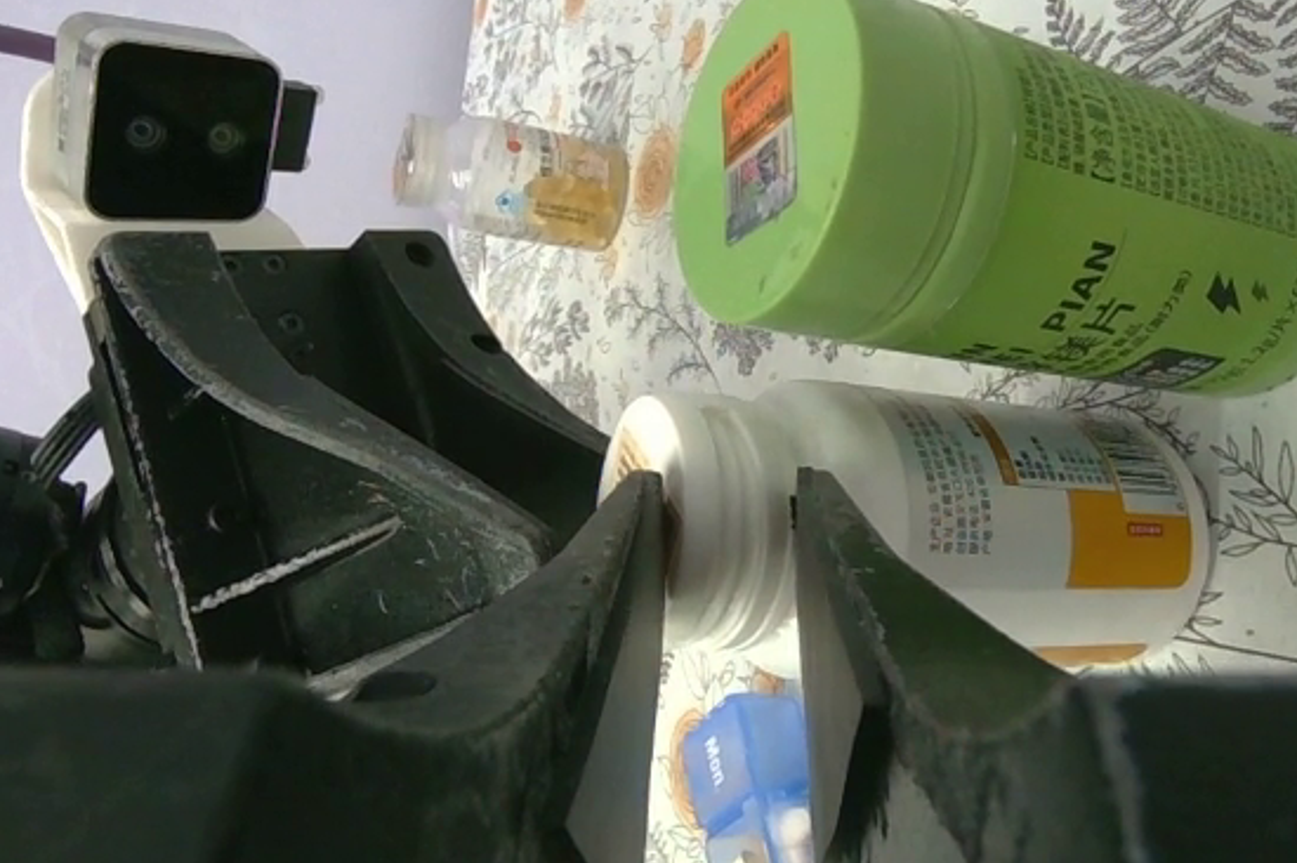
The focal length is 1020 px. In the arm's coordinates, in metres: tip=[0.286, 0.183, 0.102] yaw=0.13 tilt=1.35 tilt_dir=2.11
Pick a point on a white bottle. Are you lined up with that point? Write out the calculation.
White bottle: at (1036, 505)
Spot straight below the gripper: (730, 495)
Offset right in the image ≈ 0.004 m
Offset up in the image ≈ 0.001 m
Image right, in the arm's axes = (cos(yaw), sin(yaw)) = (cos(0.13), sin(0.13)) = (0.992, 0.130)
Image up, in the arm's axes = (-sin(yaw), cos(yaw)) = (-0.130, 0.992)
Move = offset right × image right + offset up × image up = 0.004 × (0.992, 0.130) + 0.001 × (-0.130, 0.992) = (0.004, 0.002) m
New position = tip + move = (0.286, 0.183) + (0.004, 0.002) = (0.290, 0.185) m
Length of the move = √(0.004² + 0.002²) = 0.004 m
Lined up (within 0.02 m)? 0.004 < 0.02, so yes
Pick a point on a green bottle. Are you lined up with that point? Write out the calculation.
Green bottle: at (951, 199)
Spot straight below the gripper: (730, 495)
Offset right in the image ≈ 0.040 m
Offset up in the image ≈ 0.034 m
Image right, in the arm's axes = (cos(yaw), sin(yaw)) = (cos(0.13), sin(0.13)) = (0.992, 0.130)
Image up, in the arm's axes = (-sin(yaw), cos(yaw)) = (-0.130, 0.992)
Move = offset right × image right + offset up × image up = 0.040 × (0.992, 0.130) + 0.034 × (-0.130, 0.992) = (0.035, 0.039) m
New position = tip + move = (0.286, 0.183) + (0.035, 0.039) = (0.321, 0.222) m
Length of the move = √(0.035² + 0.039²) = 0.052 m
Lined up (within 0.02 m)? 0.052 ≥ 0.02, so no
